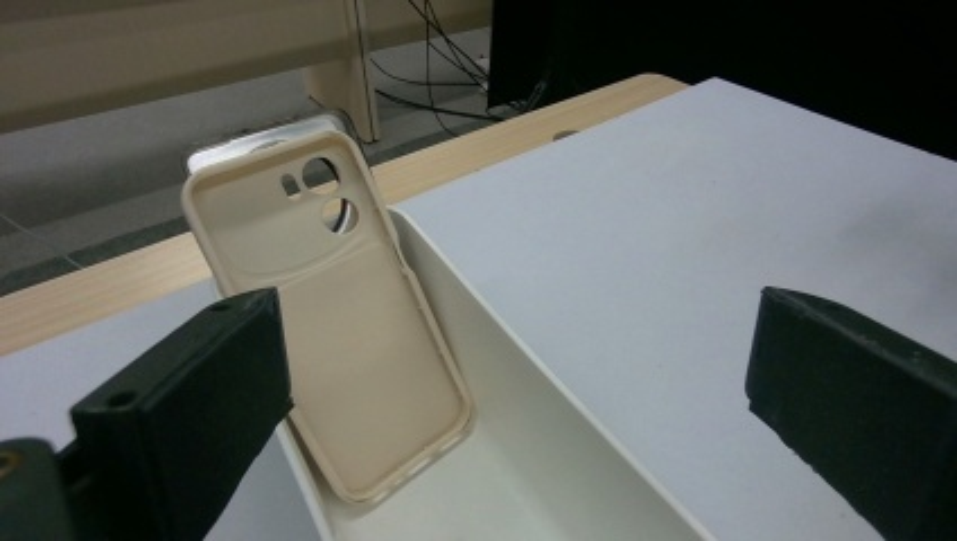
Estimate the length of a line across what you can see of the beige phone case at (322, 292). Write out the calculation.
Physical size: about 17.2 cm
Opposite edges: (257, 151), (409, 476)
Apparent size = sqrt((409 - 257)^2 + (476 - 151)^2) = 359 px
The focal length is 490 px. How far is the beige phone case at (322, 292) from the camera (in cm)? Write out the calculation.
Distance from the camera = focal length * physical size / apparent size = 490 * 17.2 / 359 = 23.5 cm
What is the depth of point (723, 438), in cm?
27.0
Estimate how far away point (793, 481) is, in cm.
25.3
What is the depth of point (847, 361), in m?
0.071
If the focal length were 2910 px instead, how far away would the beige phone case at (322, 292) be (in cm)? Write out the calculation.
Distance from the camera = focal length * physical size / apparent size = 2910 * 17.2 / 359 = 139.4 cm
